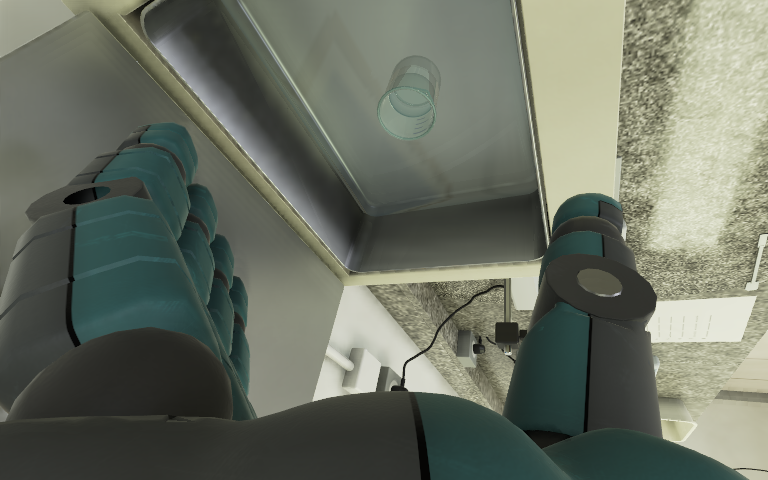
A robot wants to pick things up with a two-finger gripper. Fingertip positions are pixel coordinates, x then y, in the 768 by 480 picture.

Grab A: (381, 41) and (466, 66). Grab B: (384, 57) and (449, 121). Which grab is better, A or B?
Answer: B

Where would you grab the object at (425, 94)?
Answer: [[373, 85], [449, 108]]

